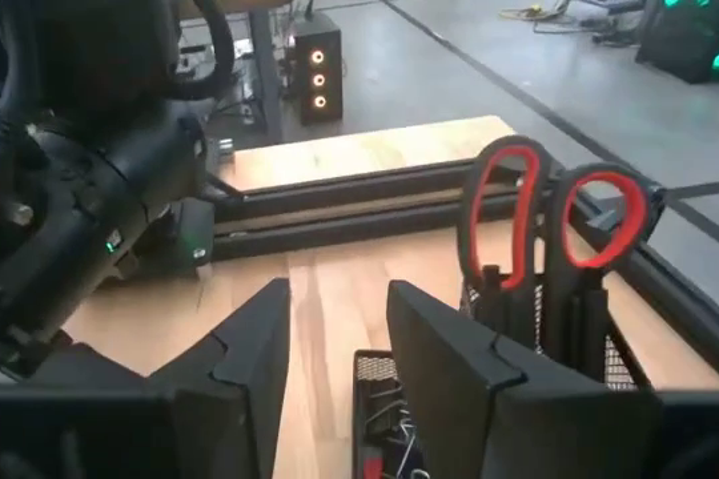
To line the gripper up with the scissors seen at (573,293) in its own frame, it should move 9.4 cm right and 2.2 cm down.
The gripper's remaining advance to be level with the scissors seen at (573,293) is 5.0 cm.
